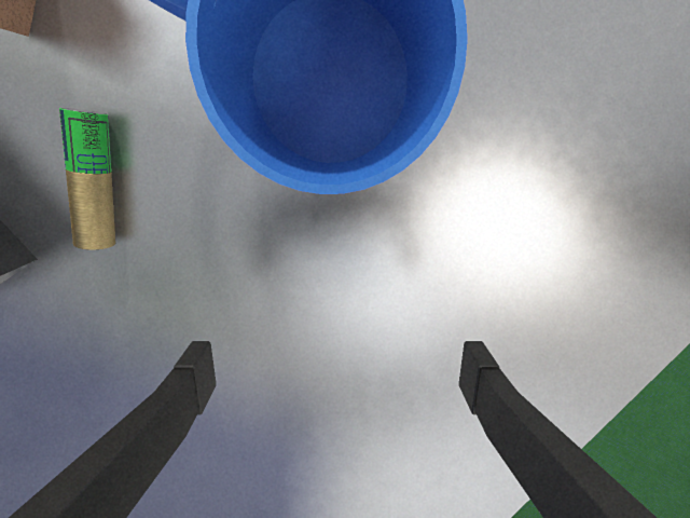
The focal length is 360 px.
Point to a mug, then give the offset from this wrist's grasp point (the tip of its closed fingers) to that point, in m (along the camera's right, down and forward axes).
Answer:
(326, 83), offset (-0.006, -0.126, 0.018)

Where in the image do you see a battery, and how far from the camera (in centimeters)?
(88, 177), 16.9 centimeters

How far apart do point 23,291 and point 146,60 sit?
14.8cm

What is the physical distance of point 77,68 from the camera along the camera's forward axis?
168mm

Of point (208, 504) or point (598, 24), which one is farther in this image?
point (208, 504)

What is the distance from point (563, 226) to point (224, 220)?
187 millimetres

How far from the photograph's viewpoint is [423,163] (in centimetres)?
18.8

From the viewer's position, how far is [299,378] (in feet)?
0.760

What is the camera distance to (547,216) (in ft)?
0.654

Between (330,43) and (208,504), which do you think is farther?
(208,504)

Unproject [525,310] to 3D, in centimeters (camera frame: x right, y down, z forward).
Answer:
(11.0, 3.1, 21.9)

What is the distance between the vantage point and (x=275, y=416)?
0.793ft

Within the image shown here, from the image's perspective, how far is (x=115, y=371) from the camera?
0.226 metres

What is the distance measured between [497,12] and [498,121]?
0.047m

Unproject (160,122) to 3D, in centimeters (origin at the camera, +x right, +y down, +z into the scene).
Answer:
(-9.1, -6.7, 17.7)

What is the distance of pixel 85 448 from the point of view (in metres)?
0.247

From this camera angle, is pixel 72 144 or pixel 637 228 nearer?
pixel 72 144

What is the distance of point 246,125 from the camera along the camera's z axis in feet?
0.437

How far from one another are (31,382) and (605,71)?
0.368m
